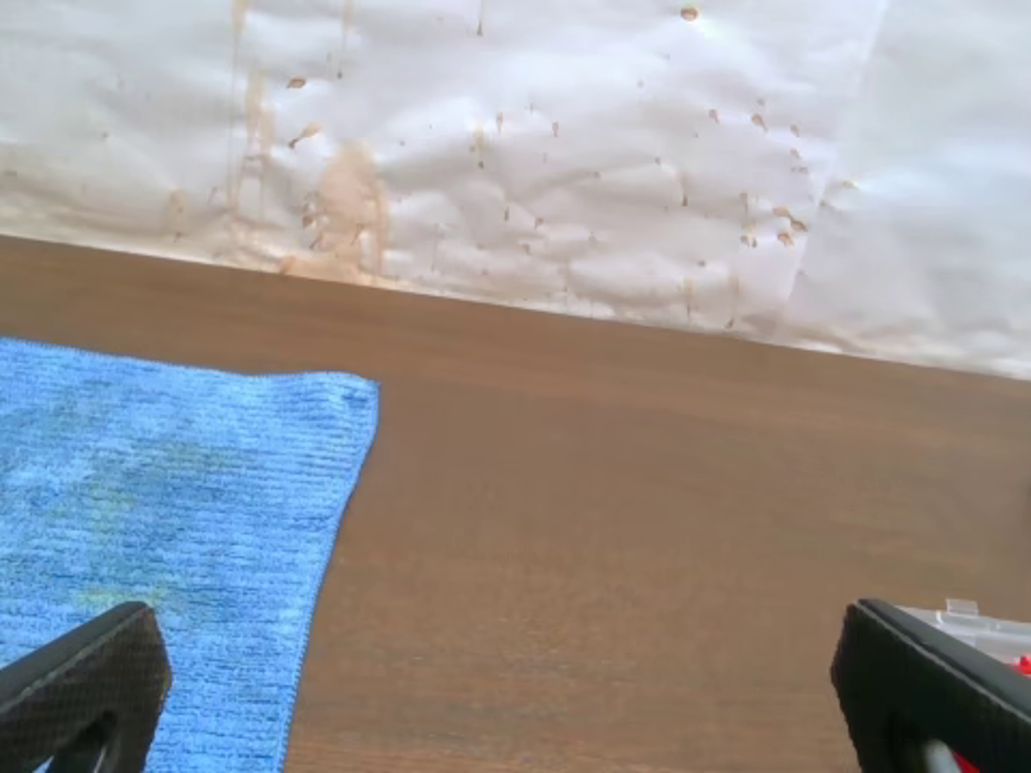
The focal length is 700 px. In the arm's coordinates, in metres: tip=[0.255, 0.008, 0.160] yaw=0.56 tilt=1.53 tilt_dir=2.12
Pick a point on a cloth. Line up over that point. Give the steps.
Cloth: at (52, 482)
Where the gripper would land: below the picture
Offset right in the picture ≈ -0.203 m
Offset up in the picture ≈ 0.197 m
Picture right, in the arm's axes = (cos(yaw), sin(yaw)) = (cos(0.56), sin(0.56)) = (0.847, 0.531)
Picture up, in the arm's axes = (-sin(yaw), cos(yaw)) = (-0.531, 0.847)
Move = offset right * picture right + offset up * picture up = -0.203 * (0.847, 0.531) + 0.197 * (-0.531, 0.847) = (-0.277, 0.059) m
Goal = tip + move = (0.255, 0.008) + (-0.277, 0.059) = (-0.022, 0.067) m
Length of the move = sqrt((-0.277)^2 + 0.059^2) = 0.283 m
Lined up to begin with (within 0.02 m)? 0.283 >= 0.02, so no
